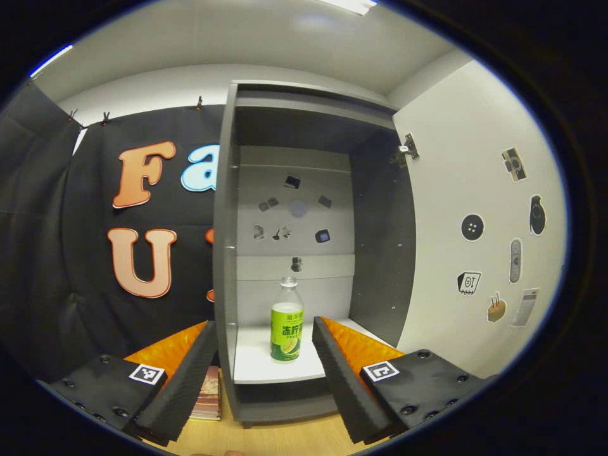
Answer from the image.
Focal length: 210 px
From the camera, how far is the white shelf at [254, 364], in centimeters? 30.9 centimeters.
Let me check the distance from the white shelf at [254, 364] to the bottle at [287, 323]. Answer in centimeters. It comes to 12.8 centimeters.
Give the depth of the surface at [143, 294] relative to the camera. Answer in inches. Maybe 21.7 inches.
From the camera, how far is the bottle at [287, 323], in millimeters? 337 millimeters from the camera.
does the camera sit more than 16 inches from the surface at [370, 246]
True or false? true
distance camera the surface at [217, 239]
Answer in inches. That's 9.8 inches.
